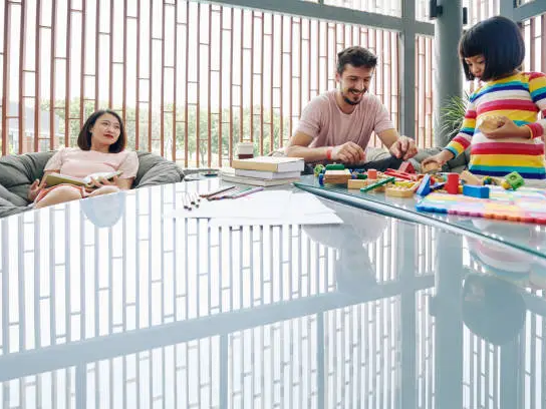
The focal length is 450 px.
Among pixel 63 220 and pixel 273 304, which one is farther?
pixel 63 220

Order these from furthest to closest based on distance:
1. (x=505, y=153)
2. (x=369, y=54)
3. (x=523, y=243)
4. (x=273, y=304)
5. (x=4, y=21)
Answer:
1. (x=4, y=21)
2. (x=369, y=54)
3. (x=505, y=153)
4. (x=523, y=243)
5. (x=273, y=304)

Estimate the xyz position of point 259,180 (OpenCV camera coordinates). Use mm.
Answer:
(-42, -74, 1406)

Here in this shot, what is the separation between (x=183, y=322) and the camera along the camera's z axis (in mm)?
323

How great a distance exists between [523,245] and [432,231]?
5.8 inches

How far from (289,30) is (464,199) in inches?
182

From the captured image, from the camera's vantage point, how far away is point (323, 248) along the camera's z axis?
1.85ft

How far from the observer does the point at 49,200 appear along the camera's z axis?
2259 mm

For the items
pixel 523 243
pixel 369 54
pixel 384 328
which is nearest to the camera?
pixel 384 328

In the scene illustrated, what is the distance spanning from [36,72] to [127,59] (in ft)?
2.69

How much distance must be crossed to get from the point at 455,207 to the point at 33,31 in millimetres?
4517

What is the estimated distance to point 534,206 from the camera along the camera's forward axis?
2.60 ft

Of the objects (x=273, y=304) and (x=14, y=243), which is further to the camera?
(x=14, y=243)

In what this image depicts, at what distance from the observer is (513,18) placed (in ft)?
15.8

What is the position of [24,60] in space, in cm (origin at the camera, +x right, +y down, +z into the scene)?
(-226, -131, 415)

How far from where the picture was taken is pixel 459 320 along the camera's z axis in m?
0.31

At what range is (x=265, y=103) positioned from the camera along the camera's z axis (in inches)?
198

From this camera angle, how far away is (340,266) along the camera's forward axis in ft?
1.56

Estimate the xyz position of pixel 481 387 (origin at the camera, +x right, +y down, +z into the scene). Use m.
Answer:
(0.11, 0.10, 0.23)

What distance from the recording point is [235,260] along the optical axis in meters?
0.51

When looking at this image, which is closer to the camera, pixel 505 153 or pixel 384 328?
pixel 384 328

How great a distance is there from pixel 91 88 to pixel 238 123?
1.51 metres

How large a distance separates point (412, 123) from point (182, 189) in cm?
480
